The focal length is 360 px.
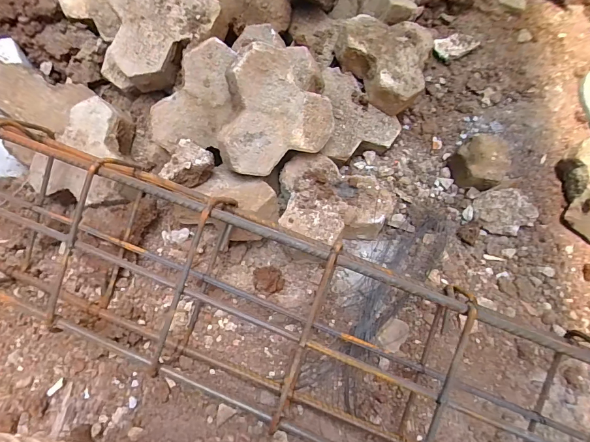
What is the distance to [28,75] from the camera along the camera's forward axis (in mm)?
701

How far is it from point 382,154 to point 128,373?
0.587 metres

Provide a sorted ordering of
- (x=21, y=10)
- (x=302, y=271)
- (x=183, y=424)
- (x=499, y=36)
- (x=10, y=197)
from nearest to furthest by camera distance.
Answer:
(x=183, y=424)
(x=302, y=271)
(x=10, y=197)
(x=21, y=10)
(x=499, y=36)

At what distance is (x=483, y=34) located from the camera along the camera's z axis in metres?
0.888

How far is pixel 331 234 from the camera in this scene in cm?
57.4

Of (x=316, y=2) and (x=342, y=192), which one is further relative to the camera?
(x=316, y=2)

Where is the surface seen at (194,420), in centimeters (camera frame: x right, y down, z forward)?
(-13.9, 27.8, 50.5)

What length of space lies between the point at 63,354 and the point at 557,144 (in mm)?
1015

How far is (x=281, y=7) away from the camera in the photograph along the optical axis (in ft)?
2.455

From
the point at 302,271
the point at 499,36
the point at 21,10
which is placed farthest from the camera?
the point at 499,36

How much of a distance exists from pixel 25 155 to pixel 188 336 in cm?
50.3

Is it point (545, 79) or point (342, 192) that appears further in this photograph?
point (545, 79)

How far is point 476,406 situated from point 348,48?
669 mm

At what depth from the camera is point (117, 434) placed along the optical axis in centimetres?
49.9

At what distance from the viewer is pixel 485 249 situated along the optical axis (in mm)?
676

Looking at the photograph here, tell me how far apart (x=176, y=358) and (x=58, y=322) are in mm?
162

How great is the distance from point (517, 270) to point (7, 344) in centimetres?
85.2

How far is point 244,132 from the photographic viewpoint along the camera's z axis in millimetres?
561

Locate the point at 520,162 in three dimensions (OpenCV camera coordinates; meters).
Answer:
(0.489, -0.128, 0.787)

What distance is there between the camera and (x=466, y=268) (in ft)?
2.126

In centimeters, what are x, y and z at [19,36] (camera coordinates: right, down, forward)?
(-59.9, -40.3, 79.0)

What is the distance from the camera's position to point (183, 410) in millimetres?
508
